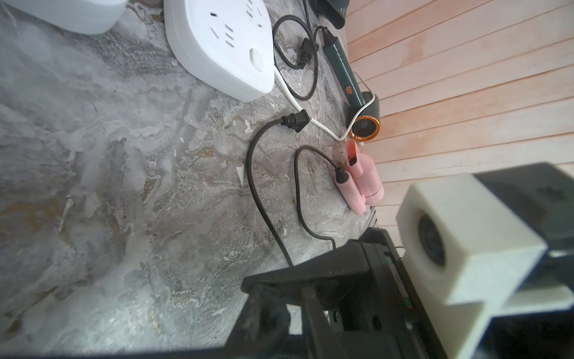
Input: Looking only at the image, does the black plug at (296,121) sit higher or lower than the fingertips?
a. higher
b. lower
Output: a. higher
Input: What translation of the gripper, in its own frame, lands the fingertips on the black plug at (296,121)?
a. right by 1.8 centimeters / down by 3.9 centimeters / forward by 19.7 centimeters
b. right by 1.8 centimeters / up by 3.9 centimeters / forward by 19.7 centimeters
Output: b. right by 1.8 centimeters / up by 3.9 centimeters / forward by 19.7 centimeters
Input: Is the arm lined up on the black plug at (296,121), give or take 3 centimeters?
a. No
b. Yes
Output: a. No
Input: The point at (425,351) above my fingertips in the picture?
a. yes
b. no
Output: b. no
